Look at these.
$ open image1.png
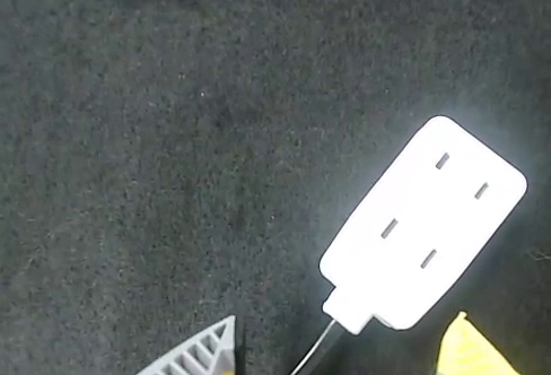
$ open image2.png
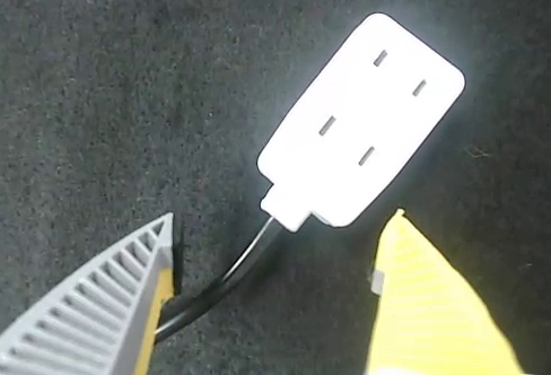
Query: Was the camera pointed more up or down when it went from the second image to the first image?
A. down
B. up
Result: B.
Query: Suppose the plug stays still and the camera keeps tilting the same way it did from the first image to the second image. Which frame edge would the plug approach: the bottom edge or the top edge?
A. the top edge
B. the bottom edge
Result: A.
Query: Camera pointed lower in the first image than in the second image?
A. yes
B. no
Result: B.
